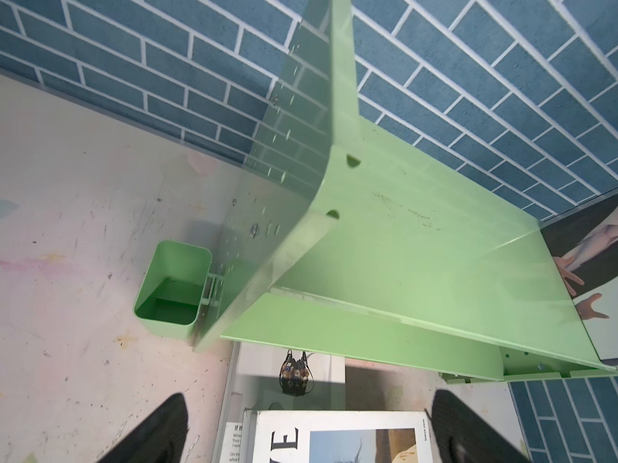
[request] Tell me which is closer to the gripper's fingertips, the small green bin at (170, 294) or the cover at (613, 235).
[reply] The small green bin
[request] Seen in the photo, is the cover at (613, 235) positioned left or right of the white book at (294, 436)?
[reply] Right
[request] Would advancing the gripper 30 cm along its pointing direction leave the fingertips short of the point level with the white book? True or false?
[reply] False
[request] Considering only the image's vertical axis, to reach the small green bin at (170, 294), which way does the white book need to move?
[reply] Up
